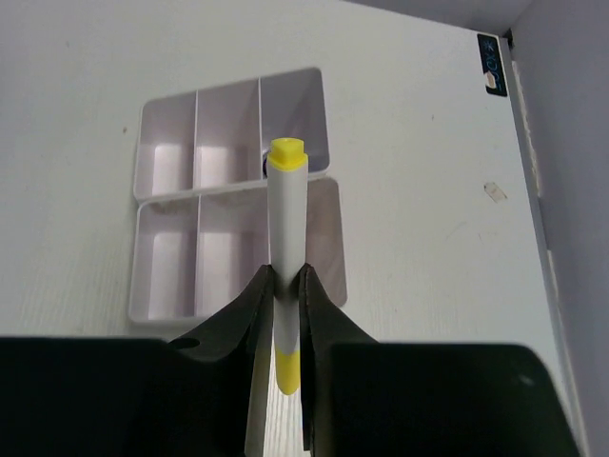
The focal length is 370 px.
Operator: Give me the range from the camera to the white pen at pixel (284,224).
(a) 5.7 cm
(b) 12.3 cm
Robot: b
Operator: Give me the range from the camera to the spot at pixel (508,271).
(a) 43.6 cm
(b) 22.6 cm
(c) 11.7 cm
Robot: a
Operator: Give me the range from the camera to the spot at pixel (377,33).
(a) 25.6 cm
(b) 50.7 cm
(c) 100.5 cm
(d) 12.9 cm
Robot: b
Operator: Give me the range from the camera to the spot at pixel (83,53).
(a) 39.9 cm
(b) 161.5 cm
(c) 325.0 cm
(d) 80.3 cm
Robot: a
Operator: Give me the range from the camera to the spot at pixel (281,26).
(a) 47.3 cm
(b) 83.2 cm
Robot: a
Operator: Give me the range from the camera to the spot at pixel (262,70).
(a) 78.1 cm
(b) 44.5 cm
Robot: b
